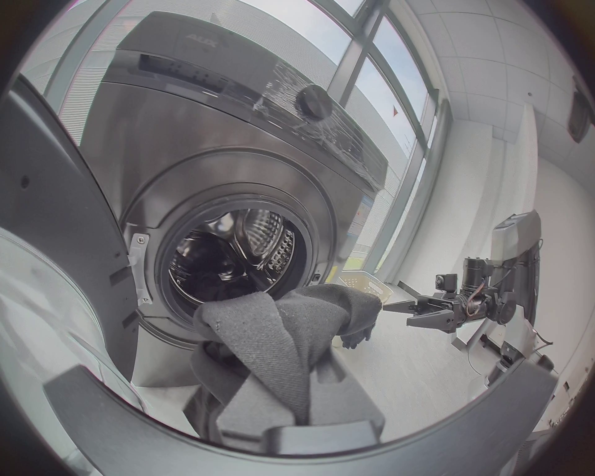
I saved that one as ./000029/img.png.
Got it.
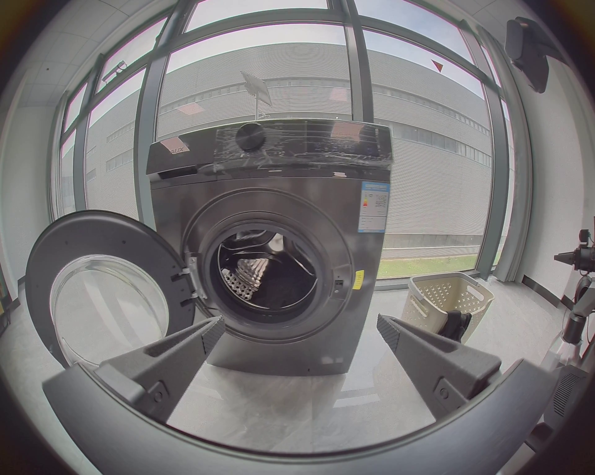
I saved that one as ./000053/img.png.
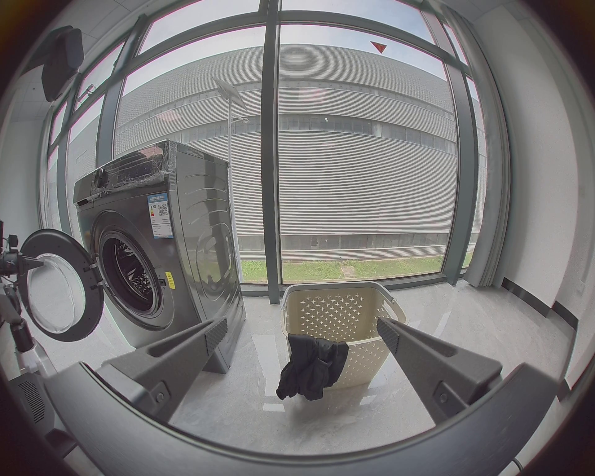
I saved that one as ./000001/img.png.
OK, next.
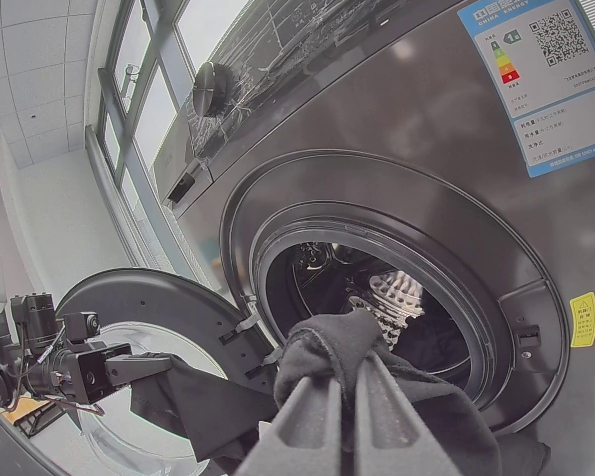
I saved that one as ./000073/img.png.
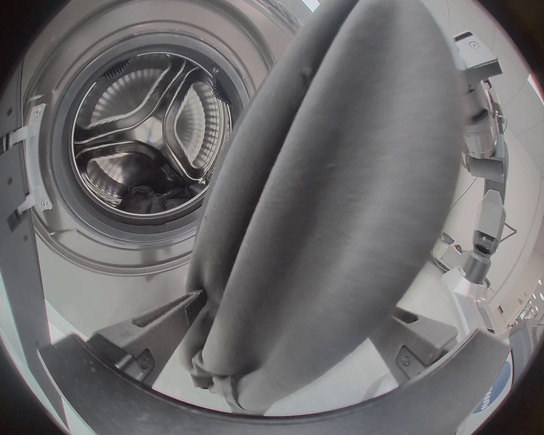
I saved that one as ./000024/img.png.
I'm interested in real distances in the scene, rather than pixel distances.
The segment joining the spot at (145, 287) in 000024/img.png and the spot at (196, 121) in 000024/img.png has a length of 48.6 cm.
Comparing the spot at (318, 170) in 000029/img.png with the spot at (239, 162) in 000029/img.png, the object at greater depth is the spot at (318, 170) in 000029/img.png.
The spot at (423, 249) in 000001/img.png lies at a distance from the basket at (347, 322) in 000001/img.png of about 91.2 cm.
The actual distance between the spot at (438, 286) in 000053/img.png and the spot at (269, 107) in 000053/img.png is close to 131.8 cm.
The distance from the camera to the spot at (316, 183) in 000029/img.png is 28.7 cm.
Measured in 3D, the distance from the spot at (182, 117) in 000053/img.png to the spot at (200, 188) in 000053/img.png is 101.1 cm.
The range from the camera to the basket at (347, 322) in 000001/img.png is 64.4 cm.
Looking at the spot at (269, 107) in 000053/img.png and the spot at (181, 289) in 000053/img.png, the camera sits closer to the spot at (181, 289) in 000053/img.png.
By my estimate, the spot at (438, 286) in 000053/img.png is 60.2 cm from the camera.
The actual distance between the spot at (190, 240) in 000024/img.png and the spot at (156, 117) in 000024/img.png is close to 36.1 cm.
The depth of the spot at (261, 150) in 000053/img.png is 28.6 cm.
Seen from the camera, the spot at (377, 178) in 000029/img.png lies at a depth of 36.8 cm.
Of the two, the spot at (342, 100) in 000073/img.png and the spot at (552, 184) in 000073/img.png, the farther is the spot at (342, 100) in 000073/img.png.
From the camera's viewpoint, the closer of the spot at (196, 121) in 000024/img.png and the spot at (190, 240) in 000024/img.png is the spot at (190, 240) in 000024/img.png.
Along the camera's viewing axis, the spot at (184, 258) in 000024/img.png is 27.5 cm out.
